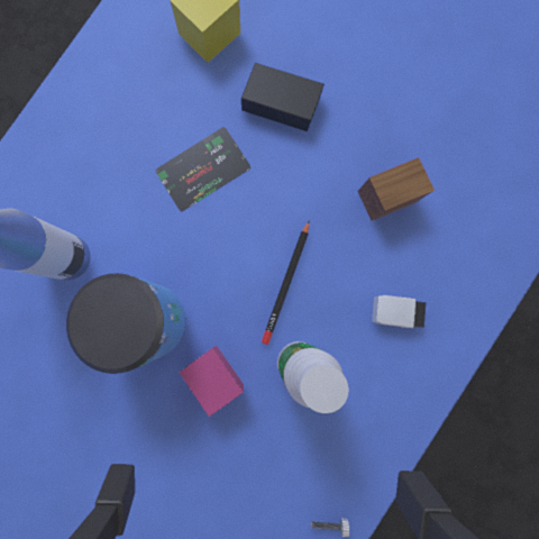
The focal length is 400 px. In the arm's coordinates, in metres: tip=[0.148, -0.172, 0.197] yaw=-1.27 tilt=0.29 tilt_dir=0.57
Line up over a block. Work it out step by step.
Block: at (212, 381)
Going straight down, the gripper lands at: (256, 378)
Gap right in the picture ~ -0.038 m
Gap up in the picture ~ 0.002 m
Picture right, in the arm's axes = (cos(yaw), sin(yaw)) = (cos(-1.27), sin(-1.27)) = (0.296, -0.955)
Picture up, in the arm's axes = (-sin(yaw), cos(yaw)) = (0.955, 0.296)
Move = gap right * picture right + gap up * picture up = -0.038 * (0.296, -0.955) + 0.002 * (0.955, 0.296) = (-0.009, 0.037) m
Goal = tip + move = (0.148, -0.172) + (-0.009, 0.037) = (0.139, -0.135) m
Distance to move = sqrt((-0.009)**2 + 0.037**2) = 0.038 m
Lined up already (within 0.02 m)? 0.038 >= 0.02, so no
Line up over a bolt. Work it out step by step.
Bolt: at (340, 526)
Going straight down, the gripper lands at: (256, 378)
Gap right in the picture ~ 0.075 m
Gap up in the picture ~ -0.125 m
Picture right, in the arm's axes = (cos(yaw), sin(yaw)) = (cos(-1.27), sin(-1.27)) = (0.296, -0.955)
Picture up, in the arm's axes = (-sin(yaw), cos(yaw)) = (0.955, 0.296)
Move = gap right * picture right + gap up * picture up = 0.075 * (0.296, -0.955) + (-0.125) * (0.955, 0.296) = (-0.097, -0.109) m
Goal = tip + move = (0.148, -0.172) + (-0.097, -0.109) = (0.051, -0.281) m
Distance to move = sqrt((-0.097)**2 + (-0.109)**2) = 0.146 m
Lined up already (within 0.02 m)? 0.146 >= 0.02, so no
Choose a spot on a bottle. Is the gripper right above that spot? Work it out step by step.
Bottle: at (314, 378)
Going straight down, the gripper lands at: (256, 378)
Gap right in the picture ~ 0.036 m
Gap up in the picture ~ 0.020 m
Picture right, in the arm's axes = (cos(yaw), sin(yaw)) = (cos(-1.27), sin(-1.27)) = (0.296, -0.955)
Picture up, in the arm's axes = (-sin(yaw), cos(yaw)) = (0.955, 0.296)
Move = gap right * picture right + gap up * picture up = 0.036 * (0.296, -0.955) + 0.020 * (0.955, 0.296) = (0.030, -0.028) m
Goal = tip + move = (0.148, -0.172) + (0.030, -0.028) = (0.178, -0.200) m
Distance to move = sqrt(0.030**2 + (-0.028)**2) = 0.041 m
Lined up (within 0.02 m)? 0.041 >= 0.02, so no
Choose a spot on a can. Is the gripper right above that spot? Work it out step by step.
Can: at (124, 322)
Going straight down, the gripper lands at: (256, 378)
Gap right in the picture ~ -0.098 m
Gap up in the picture ~ 0.053 m
Picture right, in the arm's axes = (cos(yaw), sin(yaw)) = (cos(-1.27), sin(-1.27)) = (0.296, -0.955)
Picture up, in the arm's axes = (-sin(yaw), cos(yaw)) = (0.955, 0.296)
Move = gap right * picture right + gap up * picture up = -0.098 * (0.296, -0.955) + 0.053 * (0.955, 0.296) = (0.022, 0.109) m
Goal = tip + move = (0.148, -0.172) + (0.022, 0.109) = (0.170, -0.063) m
Distance to move = sqrt(0.022**2 + 0.109**2) = 0.111 m
Lined up (within 0.02 m)? 0.111 >= 0.02, so no
